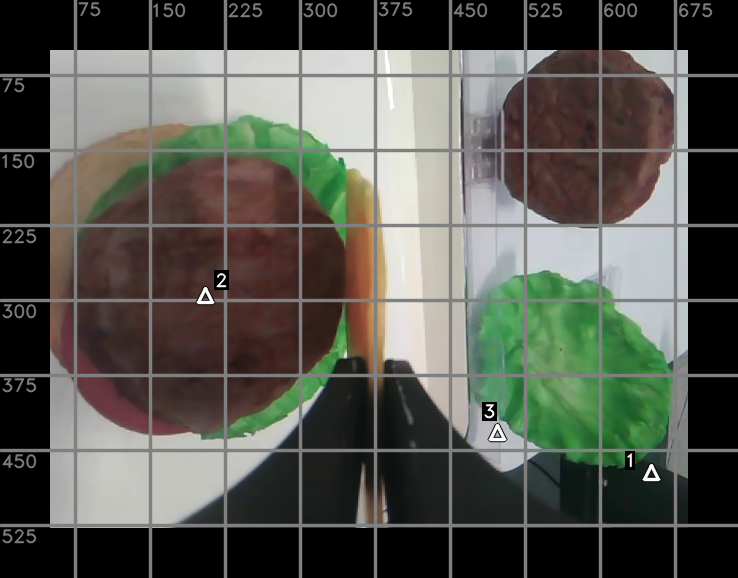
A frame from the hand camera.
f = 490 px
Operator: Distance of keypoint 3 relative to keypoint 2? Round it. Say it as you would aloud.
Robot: nine inches
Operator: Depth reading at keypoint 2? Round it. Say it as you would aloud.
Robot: six inches
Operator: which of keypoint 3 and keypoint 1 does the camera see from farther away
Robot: keypoint 1
